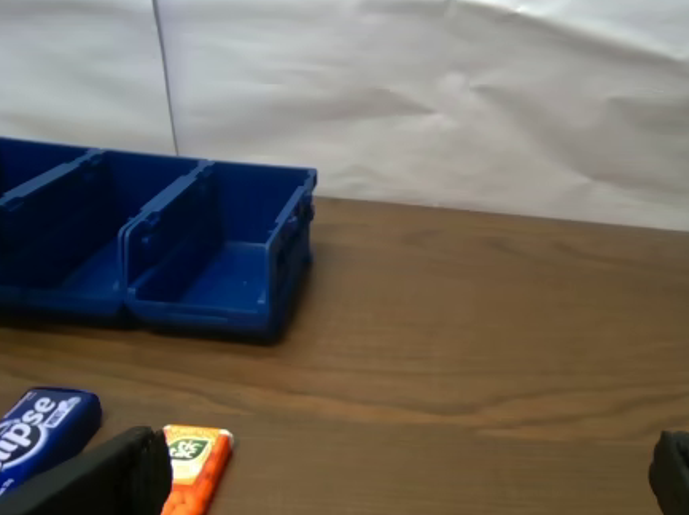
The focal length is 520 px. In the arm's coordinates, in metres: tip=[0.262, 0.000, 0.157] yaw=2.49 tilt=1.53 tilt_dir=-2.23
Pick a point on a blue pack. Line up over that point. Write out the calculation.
Blue pack: pixel (7, 449)
Going straight down, the gripper lands: below the image
Error right in the image ≈ -0.188 m
Error up in the image ≈ 0.098 m
Image right, in the arm's axes = (cos(yaw), sin(yaw)) = (cos(2.49), sin(2.49)) = (-0.795, 0.606)
Image up, in the arm's axes = (-sin(yaw), cos(yaw)) = (-0.606, -0.795)
Move = error right × image right + error up × image up = -0.188 × (-0.795, 0.606) + 0.098 × (-0.606, -0.795) = (0.090, -0.192) m
New position = tip + move = (0.262, 0.000) + (0.090, -0.192) = (0.352, -0.192) m
Length of the move = √(0.090² + (-0.192)²) = 0.212 m
Lined up before the move (within 0.02 m)? 0.212 ≥ 0.02, so no
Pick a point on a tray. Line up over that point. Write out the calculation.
Tray: pixel (212, 243)
Going straight down, the gripper lands: below the image
Error right in the image ≈ -0.176 m
Error up in the image ≈ 0.339 m
Image right, in the arm's axes = (cos(yaw), sin(yaw)) = (cos(2.49), sin(2.49)) = (-0.795, 0.606)
Image up, in the arm's axes = (-sin(yaw), cos(yaw)) = (-0.606, -0.795)
Move = error right × image right + error up × image up = -0.176 × (-0.795, 0.606) + 0.339 × (-0.606, -0.795) = (-0.066, -0.376) m
New position = tip + move = (0.262, 0.000) + (-0.066, -0.376) = (0.196, -0.376) m
Length of the move = √((-0.066)² + (-0.376)²) = 0.382 m
Lined up before the move (within 0.02 m)? 0.382 ≥ 0.02, so no
